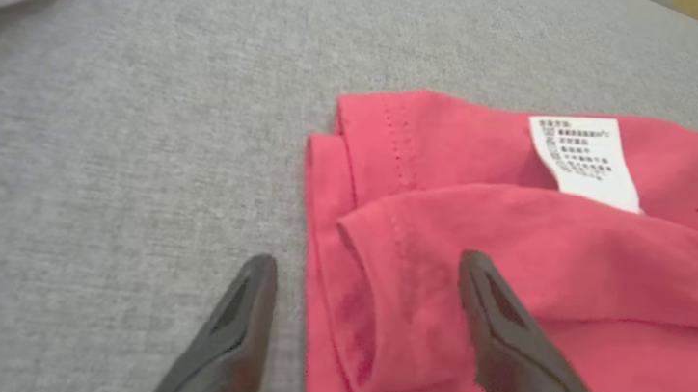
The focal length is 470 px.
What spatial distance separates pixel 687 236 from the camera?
0.385 feet

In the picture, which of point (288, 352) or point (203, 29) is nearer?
point (288, 352)

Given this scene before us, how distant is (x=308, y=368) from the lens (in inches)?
3.72

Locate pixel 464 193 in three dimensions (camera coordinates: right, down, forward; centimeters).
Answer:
(2.7, -0.1, 10.9)

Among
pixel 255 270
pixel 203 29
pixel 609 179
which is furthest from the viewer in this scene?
pixel 203 29

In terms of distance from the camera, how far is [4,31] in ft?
0.414

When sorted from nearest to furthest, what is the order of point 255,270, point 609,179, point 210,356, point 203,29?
point 210,356
point 255,270
point 609,179
point 203,29

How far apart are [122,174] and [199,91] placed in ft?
0.114

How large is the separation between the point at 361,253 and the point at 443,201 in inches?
0.96

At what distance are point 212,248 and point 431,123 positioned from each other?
2.59 inches

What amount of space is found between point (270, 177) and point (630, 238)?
9.0 centimetres

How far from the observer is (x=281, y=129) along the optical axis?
0.133 m

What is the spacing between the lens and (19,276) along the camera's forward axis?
92 mm

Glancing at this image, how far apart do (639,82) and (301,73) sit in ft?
0.559

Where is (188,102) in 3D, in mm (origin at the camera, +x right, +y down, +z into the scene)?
(-43, -25, 129)

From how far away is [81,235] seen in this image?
100 millimetres

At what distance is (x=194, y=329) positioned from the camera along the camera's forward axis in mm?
95

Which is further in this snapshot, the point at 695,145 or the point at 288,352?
the point at 695,145

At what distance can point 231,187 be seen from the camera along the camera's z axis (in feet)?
0.385

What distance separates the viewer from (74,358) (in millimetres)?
87

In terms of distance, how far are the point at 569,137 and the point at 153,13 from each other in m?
0.128

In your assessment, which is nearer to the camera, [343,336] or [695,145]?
[343,336]

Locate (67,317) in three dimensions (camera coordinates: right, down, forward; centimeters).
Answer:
(-5.4, 2.4, 9.0)
